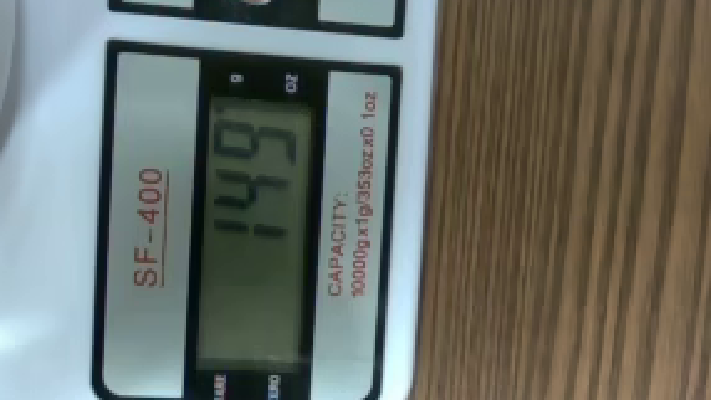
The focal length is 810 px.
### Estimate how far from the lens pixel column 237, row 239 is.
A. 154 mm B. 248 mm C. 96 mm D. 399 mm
A

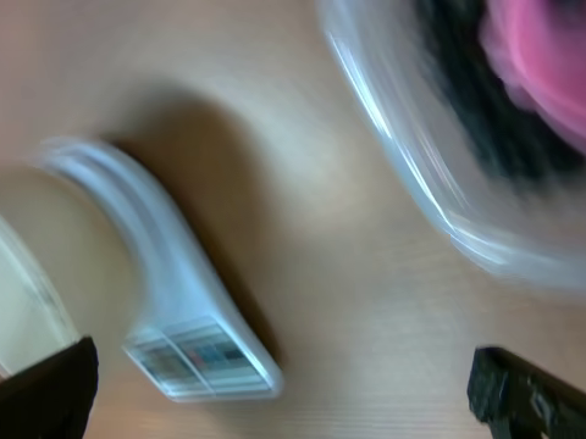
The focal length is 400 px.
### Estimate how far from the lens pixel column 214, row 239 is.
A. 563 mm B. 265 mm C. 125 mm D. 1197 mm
B

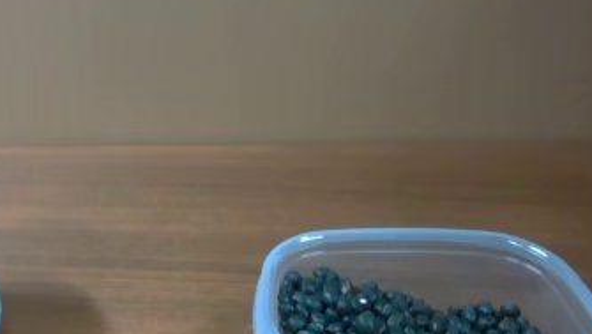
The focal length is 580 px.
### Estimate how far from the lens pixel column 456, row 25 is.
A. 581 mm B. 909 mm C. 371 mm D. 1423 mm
A

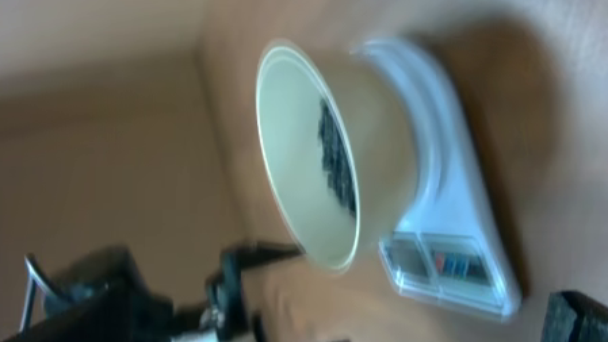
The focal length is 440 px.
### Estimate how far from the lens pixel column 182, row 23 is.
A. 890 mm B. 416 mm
A

